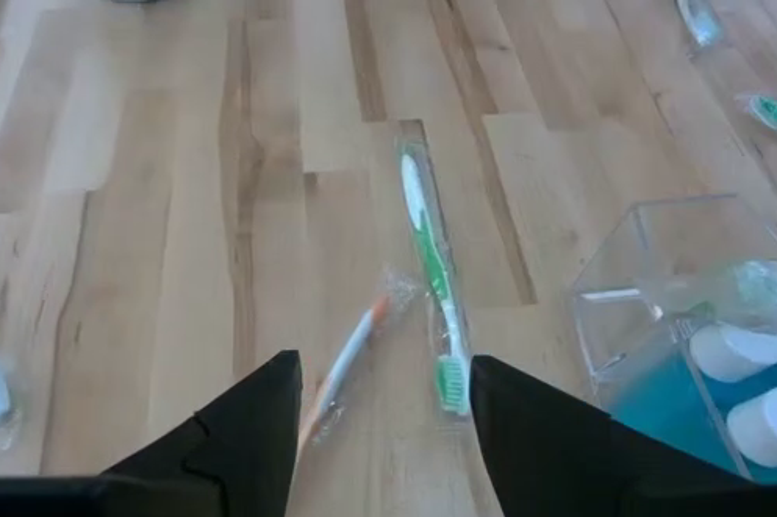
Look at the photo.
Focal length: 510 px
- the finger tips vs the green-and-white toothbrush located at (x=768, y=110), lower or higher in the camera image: lower
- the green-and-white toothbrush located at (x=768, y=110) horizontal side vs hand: right
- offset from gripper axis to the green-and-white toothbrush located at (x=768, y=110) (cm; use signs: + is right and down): (29.5, -5.2)
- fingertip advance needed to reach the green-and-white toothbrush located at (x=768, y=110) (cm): 28.4
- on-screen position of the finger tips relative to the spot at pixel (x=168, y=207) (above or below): below
